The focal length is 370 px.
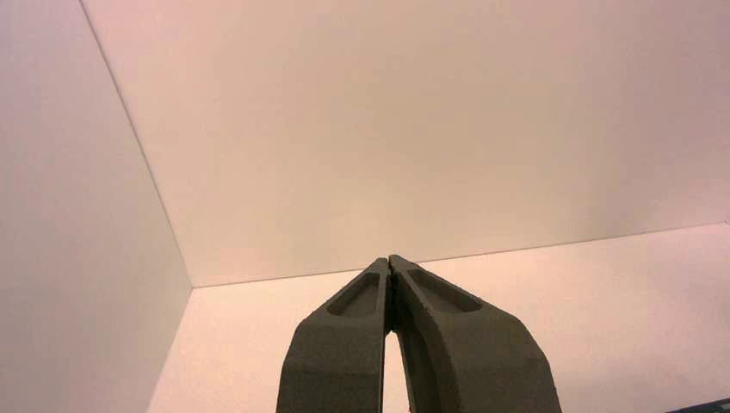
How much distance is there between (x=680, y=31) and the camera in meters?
0.566

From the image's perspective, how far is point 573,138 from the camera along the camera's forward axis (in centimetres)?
64.2

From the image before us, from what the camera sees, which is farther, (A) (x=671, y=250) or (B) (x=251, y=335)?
(A) (x=671, y=250)

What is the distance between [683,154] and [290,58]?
72.3 centimetres

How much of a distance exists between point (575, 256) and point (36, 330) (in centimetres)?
82.2

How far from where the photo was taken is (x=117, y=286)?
485 mm

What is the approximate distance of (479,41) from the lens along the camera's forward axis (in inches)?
21.21

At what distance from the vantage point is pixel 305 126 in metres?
0.577

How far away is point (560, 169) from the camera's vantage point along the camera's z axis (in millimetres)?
672

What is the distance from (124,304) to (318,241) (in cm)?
31.6

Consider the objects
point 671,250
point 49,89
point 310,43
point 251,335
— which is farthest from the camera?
point 671,250

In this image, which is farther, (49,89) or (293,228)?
(293,228)

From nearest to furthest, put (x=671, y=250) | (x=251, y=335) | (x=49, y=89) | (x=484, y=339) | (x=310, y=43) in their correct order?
(x=484, y=339), (x=49, y=89), (x=310, y=43), (x=251, y=335), (x=671, y=250)

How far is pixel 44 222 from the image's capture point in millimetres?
377

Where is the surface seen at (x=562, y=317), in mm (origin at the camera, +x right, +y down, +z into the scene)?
(329, 181, 614)

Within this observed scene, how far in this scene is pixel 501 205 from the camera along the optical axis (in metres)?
0.698

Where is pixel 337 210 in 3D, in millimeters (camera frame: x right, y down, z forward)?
(-48, 4, 663)

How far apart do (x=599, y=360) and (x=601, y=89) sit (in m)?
0.423

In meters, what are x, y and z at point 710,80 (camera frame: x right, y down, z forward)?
(0.574, -0.212, 0.614)

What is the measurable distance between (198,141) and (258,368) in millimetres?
364

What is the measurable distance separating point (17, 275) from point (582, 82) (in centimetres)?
76.0

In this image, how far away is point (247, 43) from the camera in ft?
1.666

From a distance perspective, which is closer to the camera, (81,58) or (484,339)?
(484,339)
